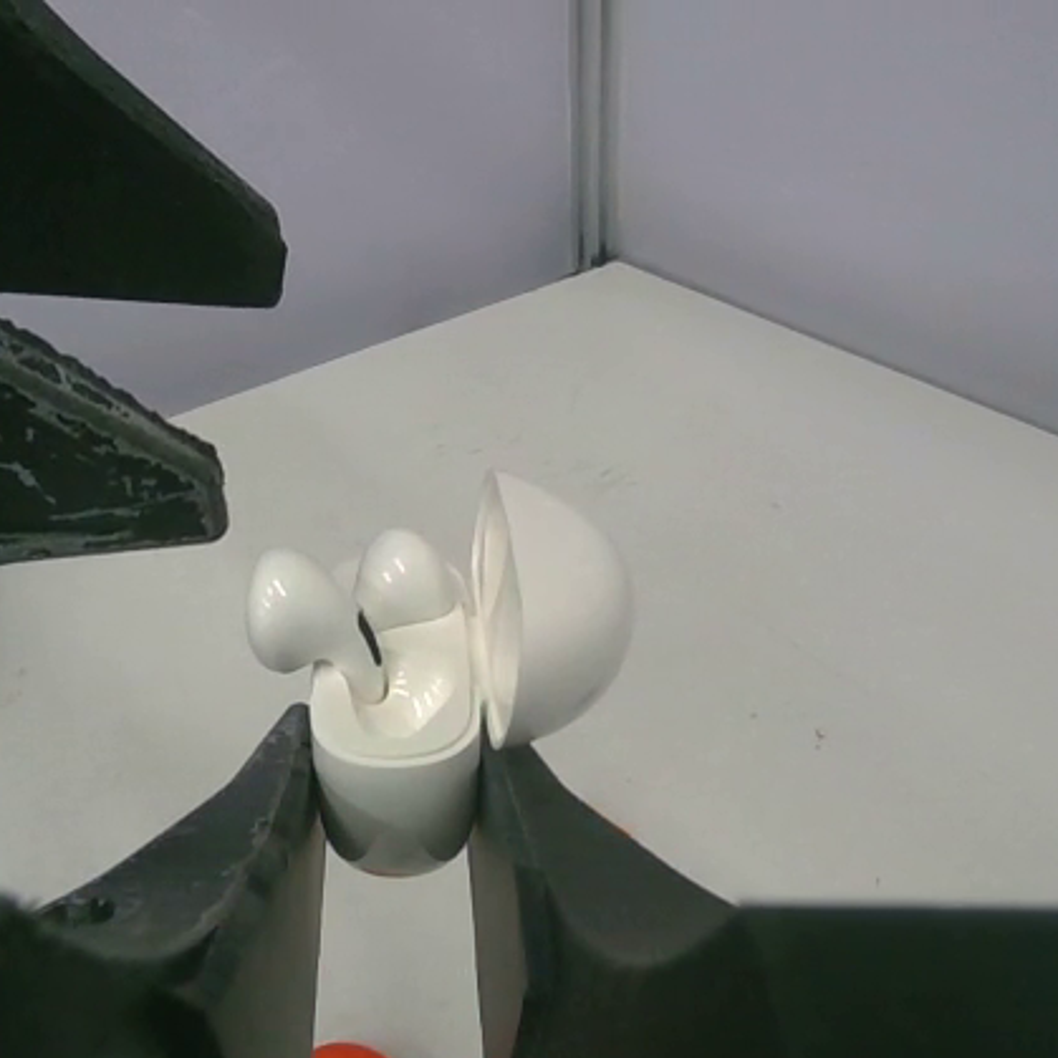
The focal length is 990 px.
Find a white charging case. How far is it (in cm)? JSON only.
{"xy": [534, 642], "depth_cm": 10.8}
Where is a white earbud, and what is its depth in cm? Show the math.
Location: (301, 619)
Edges: (247, 597), (376, 644)
Apparent span = sqrt((376 - 247)^2 + (644 - 597)^2) = 137 px
Real span ≈ 1.7 cm
Distance = focal length * real span / apparent span = 990 * 1.7 / 137 = 12.3 cm
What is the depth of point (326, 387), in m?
0.72
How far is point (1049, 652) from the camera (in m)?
0.44
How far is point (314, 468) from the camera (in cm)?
63.8
